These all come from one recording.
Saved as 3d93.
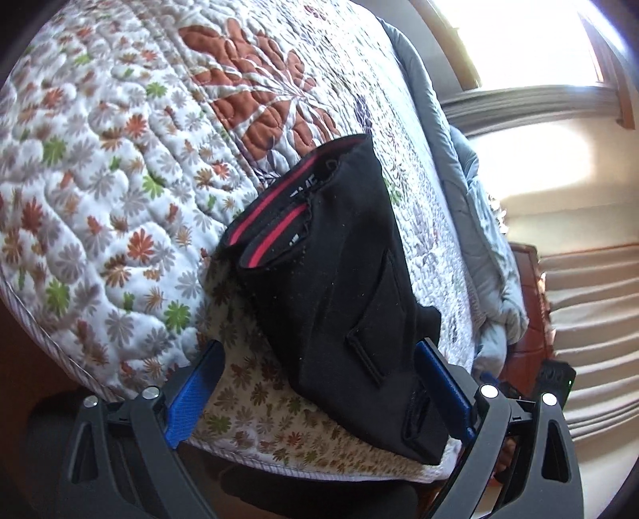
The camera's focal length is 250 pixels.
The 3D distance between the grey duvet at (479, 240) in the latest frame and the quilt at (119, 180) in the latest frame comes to 115.7 cm.
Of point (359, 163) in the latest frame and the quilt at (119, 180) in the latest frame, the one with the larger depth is point (359, 163) in the latest frame.
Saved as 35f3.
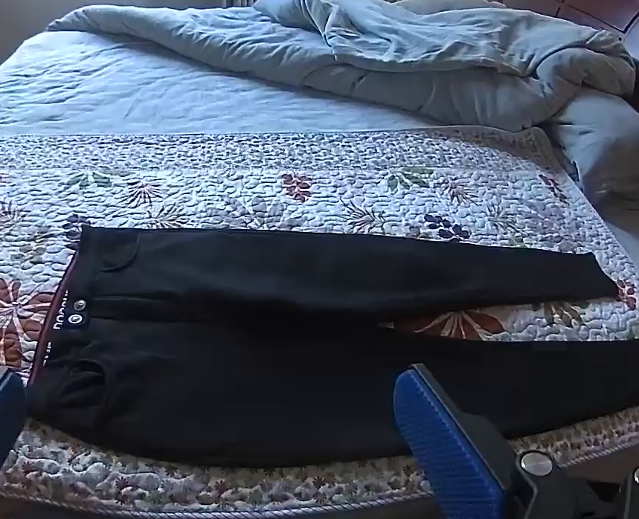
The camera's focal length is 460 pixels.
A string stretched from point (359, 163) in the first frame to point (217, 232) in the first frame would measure 10.4 cm.
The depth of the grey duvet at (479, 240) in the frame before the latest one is 90.8 cm.
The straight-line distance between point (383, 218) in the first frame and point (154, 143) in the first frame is 17.7 cm.
